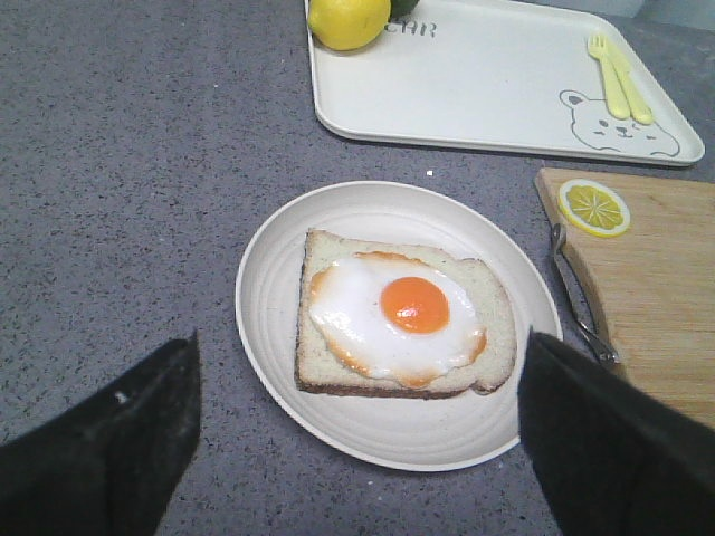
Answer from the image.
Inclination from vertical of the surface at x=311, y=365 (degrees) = 84
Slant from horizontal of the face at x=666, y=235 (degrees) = 2
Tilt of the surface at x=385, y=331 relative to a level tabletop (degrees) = 5
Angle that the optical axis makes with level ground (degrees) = 52
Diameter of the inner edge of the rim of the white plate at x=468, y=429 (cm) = 18
